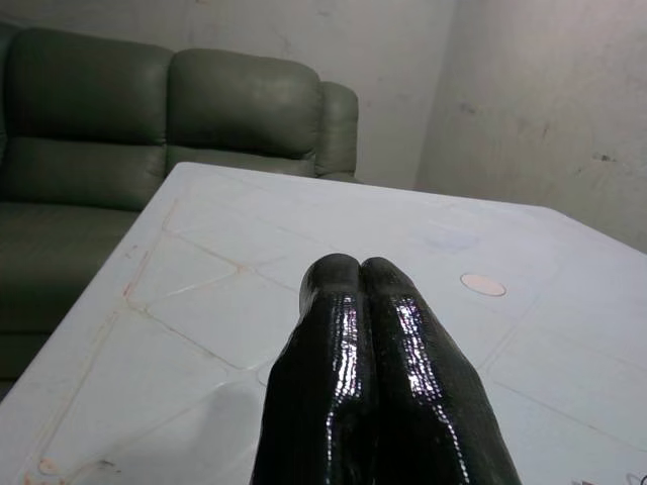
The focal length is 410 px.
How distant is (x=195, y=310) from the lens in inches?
12.55

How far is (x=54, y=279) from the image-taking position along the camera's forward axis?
850 millimetres

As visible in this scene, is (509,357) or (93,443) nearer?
(93,443)

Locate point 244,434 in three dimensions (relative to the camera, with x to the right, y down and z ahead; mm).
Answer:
(-46, 105, 222)

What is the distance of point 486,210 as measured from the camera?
2.617 ft

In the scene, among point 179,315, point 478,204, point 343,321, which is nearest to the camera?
point 343,321

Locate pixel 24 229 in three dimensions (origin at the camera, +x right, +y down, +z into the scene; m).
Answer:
(-0.726, -0.029, 0.969)

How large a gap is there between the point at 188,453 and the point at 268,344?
3.94 inches

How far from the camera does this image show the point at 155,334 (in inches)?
11.21

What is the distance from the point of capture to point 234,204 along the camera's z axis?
1.892 ft

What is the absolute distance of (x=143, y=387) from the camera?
0.240m

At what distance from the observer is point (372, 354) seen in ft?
0.217

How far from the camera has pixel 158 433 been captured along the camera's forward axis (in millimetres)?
213

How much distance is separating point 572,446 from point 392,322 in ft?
0.844

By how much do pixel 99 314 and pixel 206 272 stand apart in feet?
0.331

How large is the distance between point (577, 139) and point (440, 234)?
0.598m

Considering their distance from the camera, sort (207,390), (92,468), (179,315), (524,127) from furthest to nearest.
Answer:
(524,127) > (179,315) > (207,390) > (92,468)

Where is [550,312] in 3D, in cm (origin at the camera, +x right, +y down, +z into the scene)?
(22.5, 7.2, 41.2)

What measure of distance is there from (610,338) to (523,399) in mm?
165

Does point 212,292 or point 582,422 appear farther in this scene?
point 212,292

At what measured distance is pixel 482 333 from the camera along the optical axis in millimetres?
355

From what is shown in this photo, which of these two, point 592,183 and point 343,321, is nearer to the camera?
point 343,321

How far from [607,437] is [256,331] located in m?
0.246
